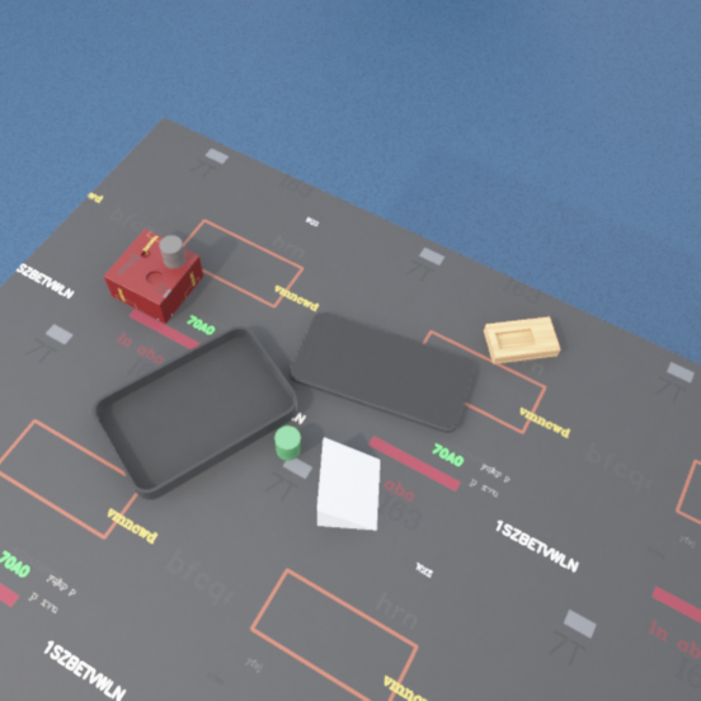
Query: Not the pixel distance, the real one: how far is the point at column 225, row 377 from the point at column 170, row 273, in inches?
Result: Roughly 4.4 inches.
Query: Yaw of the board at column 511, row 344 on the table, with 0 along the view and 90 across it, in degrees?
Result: Roughly 77°.
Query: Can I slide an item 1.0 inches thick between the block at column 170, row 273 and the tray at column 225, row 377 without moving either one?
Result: Yes.
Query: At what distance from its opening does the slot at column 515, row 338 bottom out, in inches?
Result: Roughly 0.2 inches.
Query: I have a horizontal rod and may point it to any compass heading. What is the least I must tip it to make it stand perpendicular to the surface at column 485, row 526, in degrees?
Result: Roughly 90°.
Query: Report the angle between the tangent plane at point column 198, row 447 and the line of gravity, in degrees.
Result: Roughly 90°.
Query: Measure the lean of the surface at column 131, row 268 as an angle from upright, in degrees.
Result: Roughly 90°.
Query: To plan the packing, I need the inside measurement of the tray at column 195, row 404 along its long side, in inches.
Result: Roughly 6.0 inches.
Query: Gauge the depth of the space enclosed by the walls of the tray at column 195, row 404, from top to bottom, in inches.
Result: Roughly 0.6 inches.
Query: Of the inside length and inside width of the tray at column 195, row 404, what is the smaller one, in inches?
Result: Roughly 3.8 inches.
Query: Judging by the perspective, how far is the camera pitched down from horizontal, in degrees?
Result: Roughly 60°.
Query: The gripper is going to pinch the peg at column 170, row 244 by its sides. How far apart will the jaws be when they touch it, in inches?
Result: Roughly 0.8 inches.
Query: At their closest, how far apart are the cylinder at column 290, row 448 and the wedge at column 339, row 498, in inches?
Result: Roughly 0.8 inches.
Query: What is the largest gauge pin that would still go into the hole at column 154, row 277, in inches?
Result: Roughly 0.6 inches.
